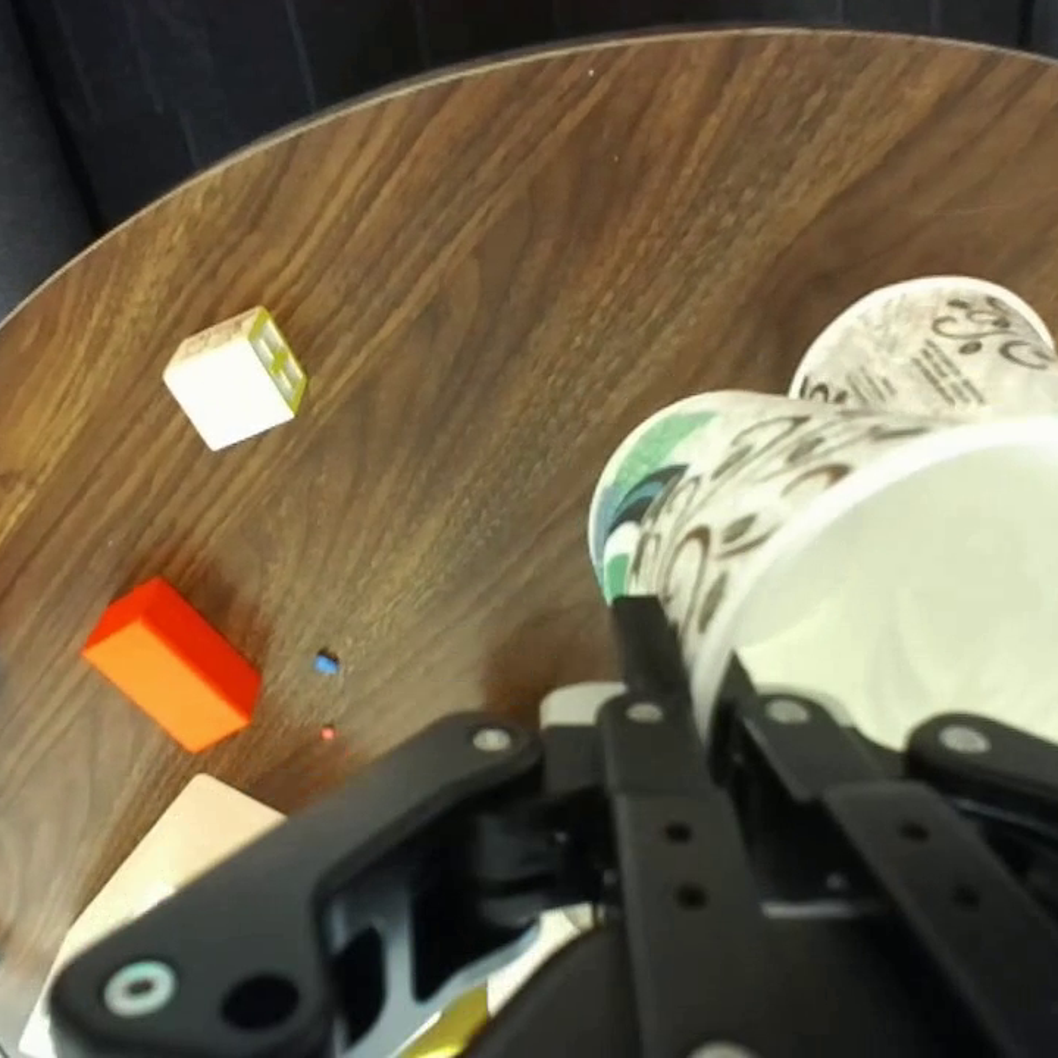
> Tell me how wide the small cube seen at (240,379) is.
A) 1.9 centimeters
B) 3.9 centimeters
B) 3.9 centimeters
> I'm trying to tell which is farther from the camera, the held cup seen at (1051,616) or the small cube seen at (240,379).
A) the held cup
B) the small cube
B) the small cube
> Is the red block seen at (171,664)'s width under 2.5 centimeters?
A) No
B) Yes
A) No
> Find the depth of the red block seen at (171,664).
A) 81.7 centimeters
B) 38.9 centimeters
B) 38.9 centimeters
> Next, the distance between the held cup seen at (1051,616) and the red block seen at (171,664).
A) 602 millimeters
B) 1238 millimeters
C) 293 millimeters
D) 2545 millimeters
C) 293 millimeters
